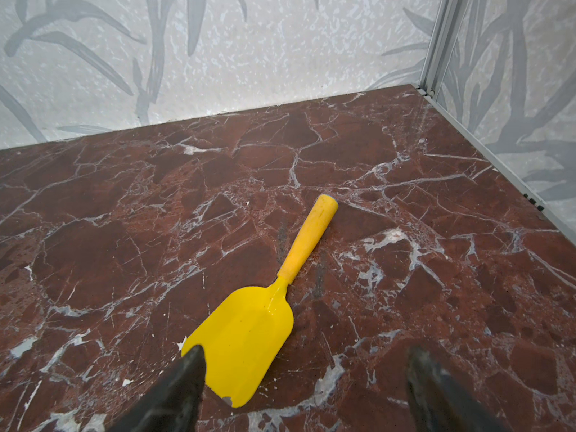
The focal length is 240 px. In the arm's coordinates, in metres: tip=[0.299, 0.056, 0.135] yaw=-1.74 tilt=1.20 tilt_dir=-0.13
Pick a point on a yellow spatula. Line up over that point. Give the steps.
Yellow spatula: pixel (251, 333)
Spot straight below the gripper: (317, 402)
Gap right in the picture ≈ -0.056 m
Gap up in the picture ≈ 0.047 m
Picture right, in the arm's axes = (cos(yaw), sin(yaw)) = (cos(-1.74), sin(-1.74)) = (-0.168, -0.986)
Picture up, in the arm's axes = (-sin(yaw), cos(yaw)) = (0.986, -0.168)
Move = gap right · picture right + gap up · picture up = -0.056 · (-0.168, -0.986) + 0.047 · (0.986, -0.168) = (0.056, 0.047) m
Goal = tip + move = (0.299, 0.056) + (0.056, 0.047) = (0.355, 0.103) m
Length of the move = √(0.056² + 0.047²) = 0.073 m
Lined up before the move (within 0.02 m)? 0.073 ≥ 0.02, so no
